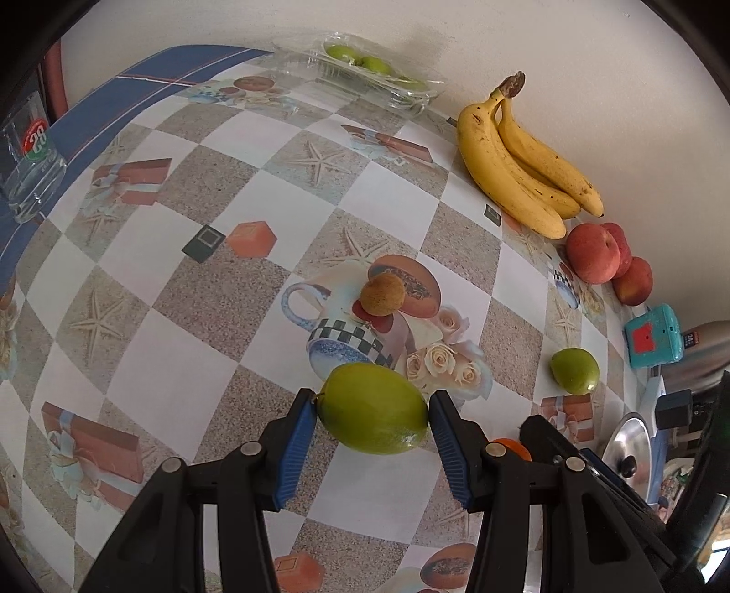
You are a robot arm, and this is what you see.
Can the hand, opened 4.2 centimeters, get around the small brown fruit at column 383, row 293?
Yes
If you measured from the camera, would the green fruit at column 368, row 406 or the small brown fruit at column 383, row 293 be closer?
green fruit
